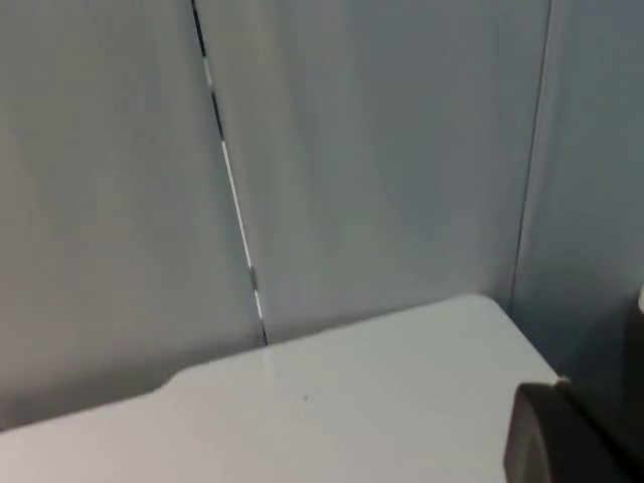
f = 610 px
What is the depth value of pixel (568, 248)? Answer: About 919 mm from the camera.
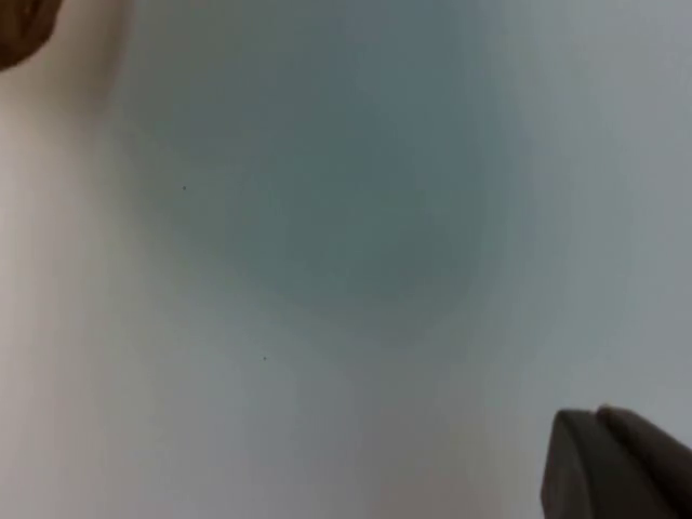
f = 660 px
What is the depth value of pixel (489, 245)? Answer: About 352 mm from the camera.
